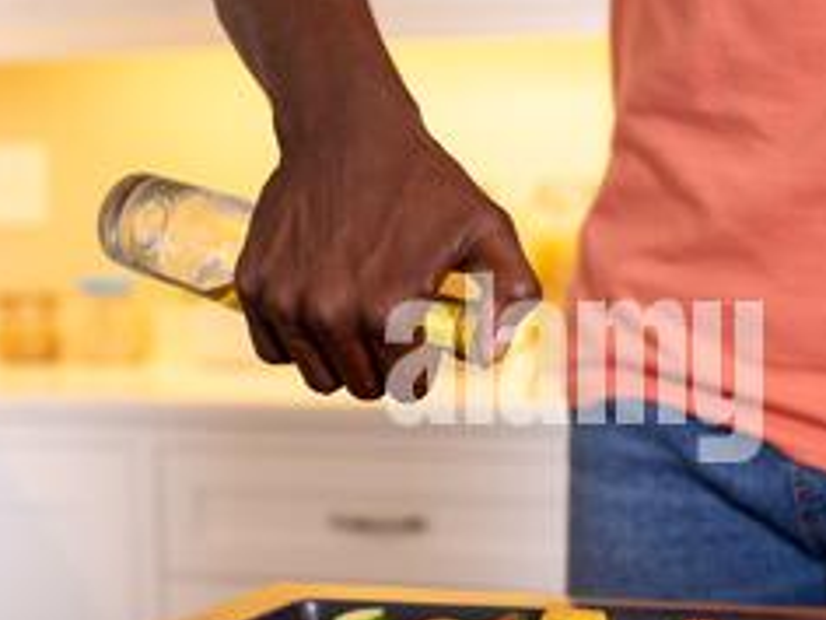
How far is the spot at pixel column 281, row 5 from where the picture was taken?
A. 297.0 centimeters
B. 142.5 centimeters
B
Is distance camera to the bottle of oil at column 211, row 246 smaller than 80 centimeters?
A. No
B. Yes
A
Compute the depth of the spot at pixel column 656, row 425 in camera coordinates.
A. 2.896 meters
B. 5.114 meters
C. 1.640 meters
C
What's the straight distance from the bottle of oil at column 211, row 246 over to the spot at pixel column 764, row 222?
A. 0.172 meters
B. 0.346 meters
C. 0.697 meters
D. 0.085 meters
B
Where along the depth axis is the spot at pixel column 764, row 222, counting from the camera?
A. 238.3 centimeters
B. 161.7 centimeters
B
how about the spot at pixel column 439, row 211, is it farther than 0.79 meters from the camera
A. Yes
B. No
A
